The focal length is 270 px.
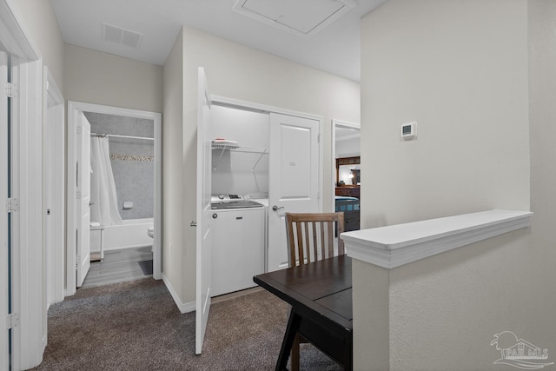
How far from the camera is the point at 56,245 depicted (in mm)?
2666

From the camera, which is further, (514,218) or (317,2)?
(317,2)

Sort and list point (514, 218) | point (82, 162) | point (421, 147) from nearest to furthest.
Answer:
point (514, 218) → point (421, 147) → point (82, 162)

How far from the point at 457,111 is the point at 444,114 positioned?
3.3 inches

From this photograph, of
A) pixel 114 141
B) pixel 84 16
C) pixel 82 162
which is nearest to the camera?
pixel 84 16

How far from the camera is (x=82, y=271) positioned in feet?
10.3

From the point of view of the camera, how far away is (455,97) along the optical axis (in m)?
1.74

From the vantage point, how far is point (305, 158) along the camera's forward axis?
3260 millimetres

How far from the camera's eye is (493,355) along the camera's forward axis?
3.64ft

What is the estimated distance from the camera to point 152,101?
129 inches

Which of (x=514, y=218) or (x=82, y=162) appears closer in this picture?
(x=514, y=218)

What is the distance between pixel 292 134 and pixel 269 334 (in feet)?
6.75

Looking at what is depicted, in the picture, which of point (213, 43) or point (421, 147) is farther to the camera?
point (213, 43)

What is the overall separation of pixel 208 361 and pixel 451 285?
159 centimetres

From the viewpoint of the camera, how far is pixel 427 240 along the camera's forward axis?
0.78 m

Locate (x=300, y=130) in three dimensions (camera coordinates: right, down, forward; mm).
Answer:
(263, -649, 3229)

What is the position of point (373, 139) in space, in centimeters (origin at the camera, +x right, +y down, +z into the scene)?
(82, -39, 233)

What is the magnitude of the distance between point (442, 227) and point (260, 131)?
3.40 meters

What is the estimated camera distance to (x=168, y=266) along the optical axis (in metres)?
3.06

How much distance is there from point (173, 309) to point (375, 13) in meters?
3.17

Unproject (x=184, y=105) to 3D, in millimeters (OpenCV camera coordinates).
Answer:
(-851, -729, 2482)

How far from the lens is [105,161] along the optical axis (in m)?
4.71

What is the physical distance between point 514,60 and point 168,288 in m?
3.43
